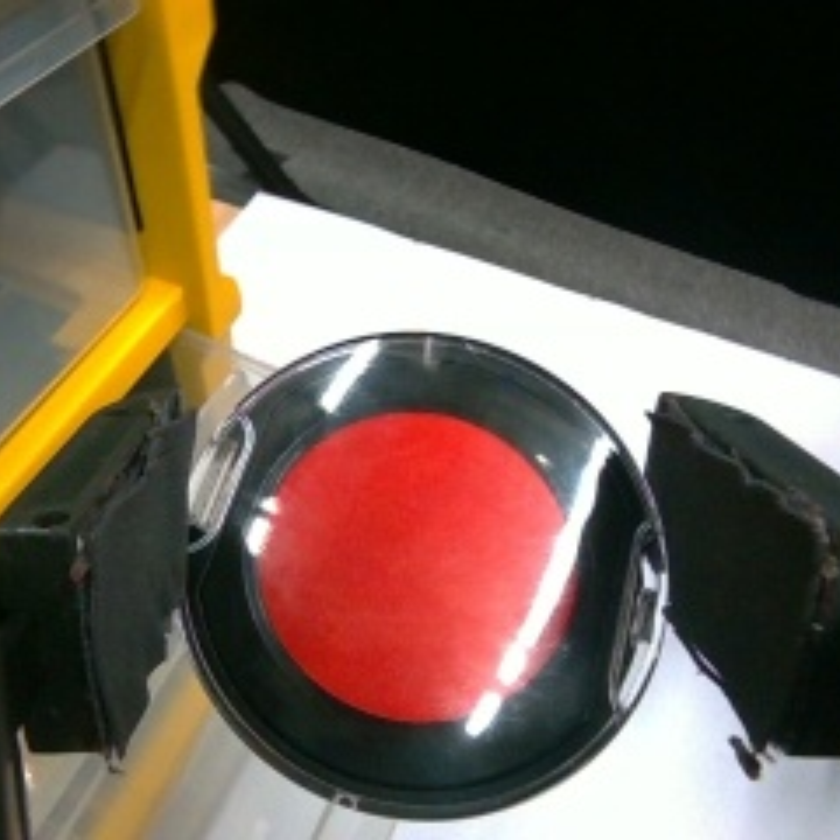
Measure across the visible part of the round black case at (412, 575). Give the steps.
Actual span ≈ 4.9 cm
Edges: (190, 575), (663, 575)
Span in pixels = 663 − 190 = 473 px
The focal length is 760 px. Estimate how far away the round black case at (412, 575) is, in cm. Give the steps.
Depth = focal length × actual span / span in pixels = 760 × 4.9 / 473 = 7.9 cm
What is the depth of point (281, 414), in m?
0.086
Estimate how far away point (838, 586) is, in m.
0.065
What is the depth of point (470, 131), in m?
1.480
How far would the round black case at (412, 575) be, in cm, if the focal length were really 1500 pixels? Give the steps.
Depth = focal length × actual span / span in pixels = 1500 × 4.9 / 473 = 15.5 cm
